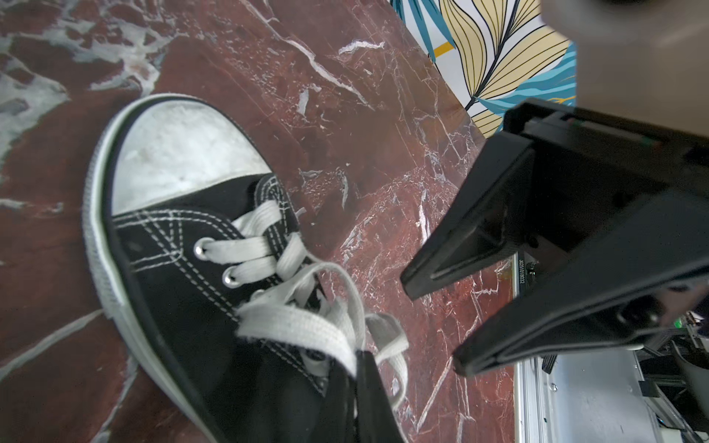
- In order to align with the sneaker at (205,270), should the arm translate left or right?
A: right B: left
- B
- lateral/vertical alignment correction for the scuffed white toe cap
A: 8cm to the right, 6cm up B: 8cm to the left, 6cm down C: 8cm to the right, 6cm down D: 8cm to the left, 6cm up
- D
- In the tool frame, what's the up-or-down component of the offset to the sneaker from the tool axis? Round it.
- 2cm up
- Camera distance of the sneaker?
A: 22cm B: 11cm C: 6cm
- B
